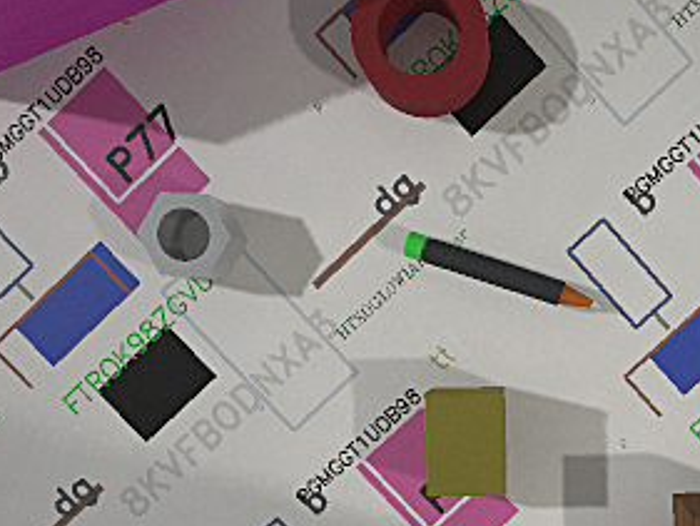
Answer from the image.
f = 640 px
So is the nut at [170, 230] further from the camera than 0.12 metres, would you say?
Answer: Yes
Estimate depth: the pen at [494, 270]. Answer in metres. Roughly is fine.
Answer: 0.26 metres
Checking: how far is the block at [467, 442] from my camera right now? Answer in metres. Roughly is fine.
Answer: 0.24 metres
